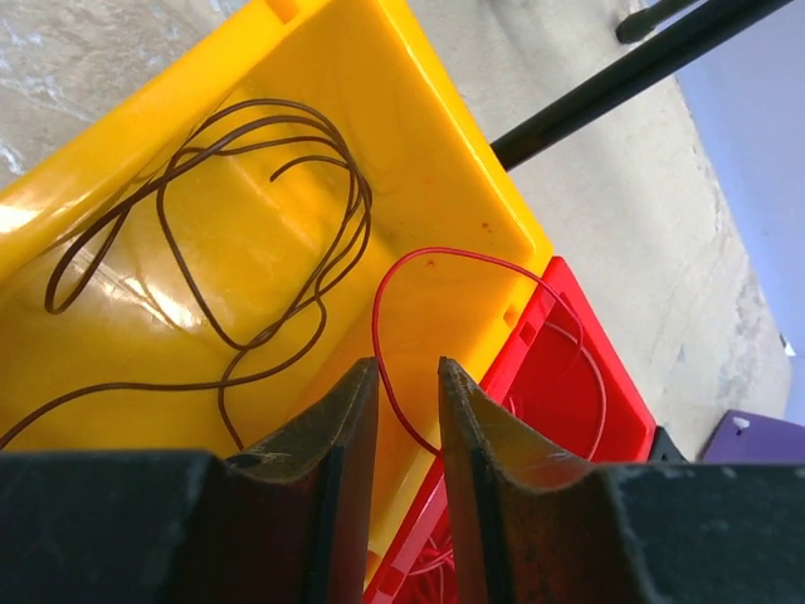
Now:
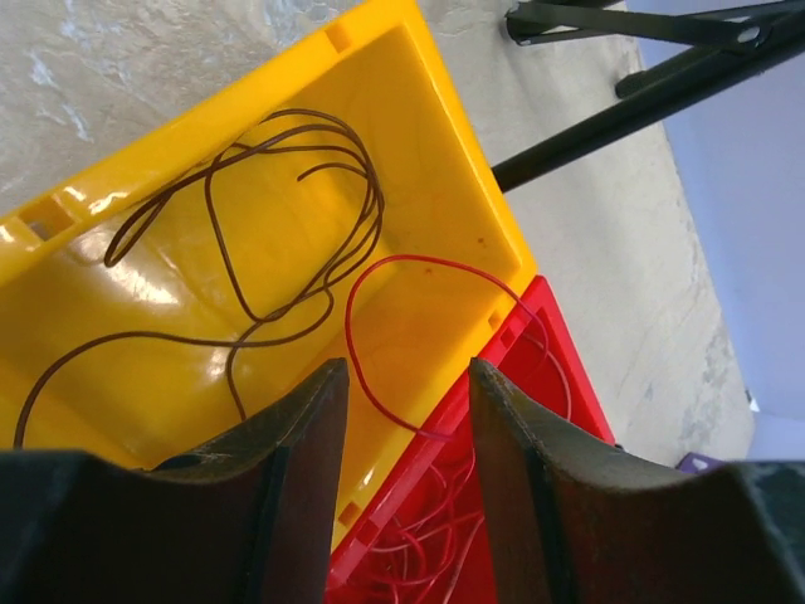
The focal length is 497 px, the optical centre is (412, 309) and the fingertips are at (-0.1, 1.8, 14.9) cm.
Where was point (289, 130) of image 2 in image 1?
[247, 124]
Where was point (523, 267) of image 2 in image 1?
[537, 250]
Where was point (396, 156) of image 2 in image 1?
[378, 141]
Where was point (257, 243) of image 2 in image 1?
[229, 258]
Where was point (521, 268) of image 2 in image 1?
[535, 251]
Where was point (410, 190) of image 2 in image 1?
[398, 176]
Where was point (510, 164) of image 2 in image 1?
[511, 137]
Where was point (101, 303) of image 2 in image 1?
[58, 356]
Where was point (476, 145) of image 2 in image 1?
[468, 117]
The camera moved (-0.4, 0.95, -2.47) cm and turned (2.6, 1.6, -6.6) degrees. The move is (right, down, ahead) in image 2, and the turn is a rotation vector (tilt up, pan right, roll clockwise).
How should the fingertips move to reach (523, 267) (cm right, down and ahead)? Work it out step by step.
In image 1: (537, 250)
Lens distortion: small
Corrected for the turn = (537, 250) rotated by (-2.6, -1.6, 6.6) degrees = (527, 287)
Parallax in y = 287 − 267 = 20 px
Pixels from centre = 287 − 309 = -22 px
Depth = (focal length × move down − pixels from centre × move ahead) ÷ parallax = (497 × 0.95 − (-22) × (-2.47)) ÷ 20 = (472.15 − 54.34) ÷ 20 = 417.81 ÷ 20 = 20.9 cm
Right of the camera = (x − centre x) × depth ÷ focal length = (523 − 412) × 20.9 ÷ 497 = 4.7 cm
Down from the camera = (y − centre y) × depth ÷ focal length = (267 − 309) × 20.9 ÷ 497 = -1.8 cm
From the fingertips = (right, down, depth) − fingertips = (4.7, -1.8, 20.9) − (-0.1, 1.8, 14.9) = (4.8, -3.6, 6.0) cm
Between the fingers? no
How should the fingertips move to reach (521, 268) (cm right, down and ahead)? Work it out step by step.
In image 1: (535, 251)
Lens distortion: small
Corrected for the turn = (535, 251) rotated by (-2.6, -1.6, 6.6) degrees = (524, 288)
Parallax in y = 288 − 268 = 20 px
Pixels from centre = 288 − 309 = -21 px
Depth = (focal length × move down − pixels from centre × move ahead) ÷ parallax = (497 × 0.95 − (-21) × (-2.47)) ÷ 20 = (472.15 − 51.87) ÷ 20 = 420.28 ÷ 20 = 21.0 cm
Right of the camera = (x − centre x) × depth ÷ focal length = (521 − 412) × 21.0 ÷ 497 = 4.6 cm
Down from the camera = (y − centre y) × depth ÷ focal length = (268 − 309) × 21.0 ÷ 497 = -1.7 cm
From the fingertips = (right, down, depth) − fingertips = (4.6, -1.7, 21.0) − (-0.1, 1.8, 14.9) = (4.7, -3.5, 6.1) cm
Between the fingers? no
